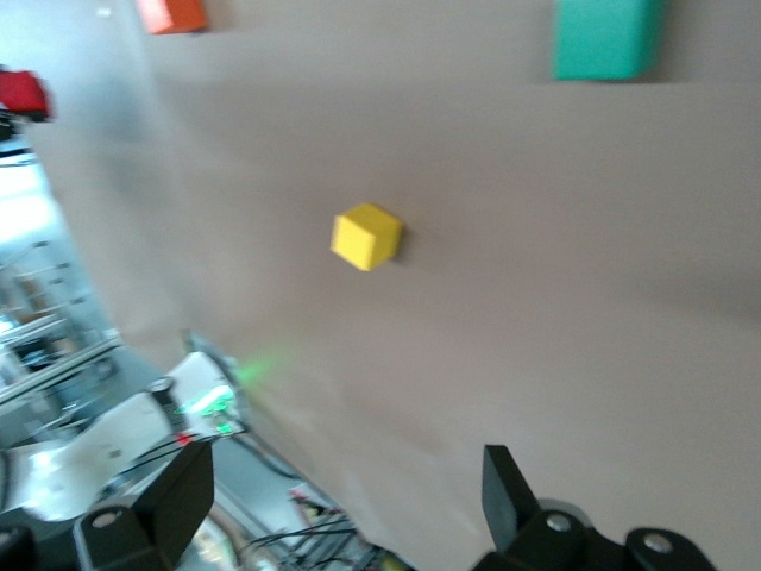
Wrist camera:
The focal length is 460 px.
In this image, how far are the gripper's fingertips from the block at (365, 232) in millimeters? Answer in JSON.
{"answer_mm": 320}
